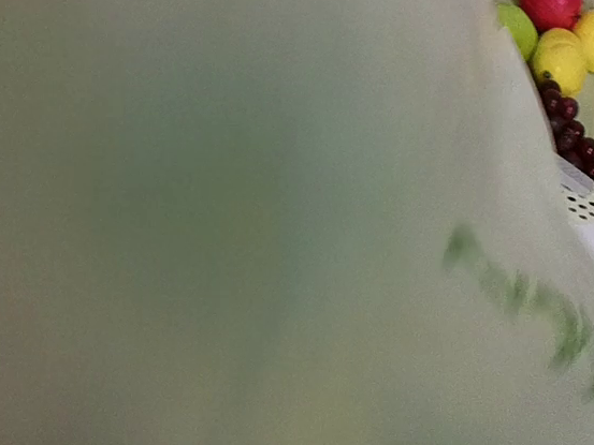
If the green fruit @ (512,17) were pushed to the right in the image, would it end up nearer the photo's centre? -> no
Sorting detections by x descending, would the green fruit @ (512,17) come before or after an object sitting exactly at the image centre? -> before
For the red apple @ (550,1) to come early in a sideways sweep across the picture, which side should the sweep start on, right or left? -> right
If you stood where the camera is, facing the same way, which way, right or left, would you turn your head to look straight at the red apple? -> right
